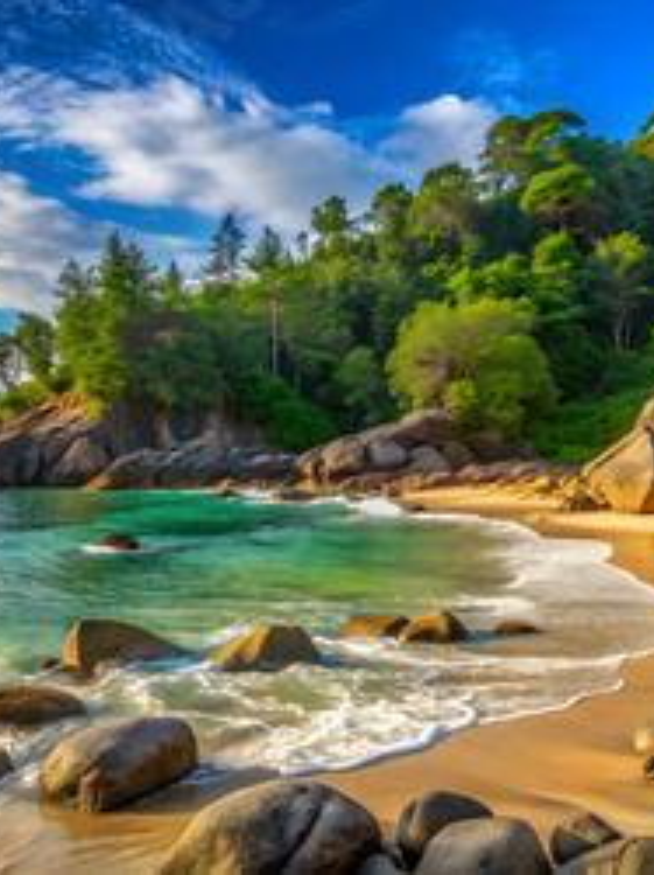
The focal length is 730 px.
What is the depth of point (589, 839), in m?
3.715
